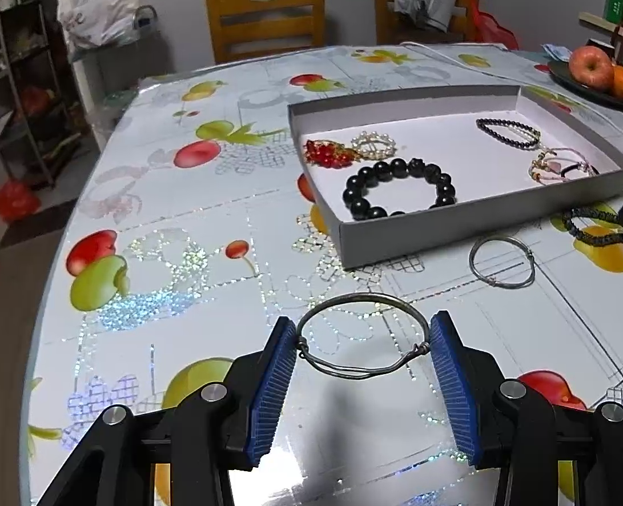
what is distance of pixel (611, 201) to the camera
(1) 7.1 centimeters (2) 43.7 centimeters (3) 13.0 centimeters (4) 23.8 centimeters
(4)
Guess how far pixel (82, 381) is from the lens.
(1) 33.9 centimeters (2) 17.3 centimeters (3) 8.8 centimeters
(2)
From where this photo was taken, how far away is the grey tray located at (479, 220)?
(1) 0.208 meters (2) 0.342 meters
(1)
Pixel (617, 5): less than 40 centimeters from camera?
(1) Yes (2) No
(2)
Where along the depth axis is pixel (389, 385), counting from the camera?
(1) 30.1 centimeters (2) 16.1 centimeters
(2)
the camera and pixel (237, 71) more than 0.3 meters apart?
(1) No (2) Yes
(2)
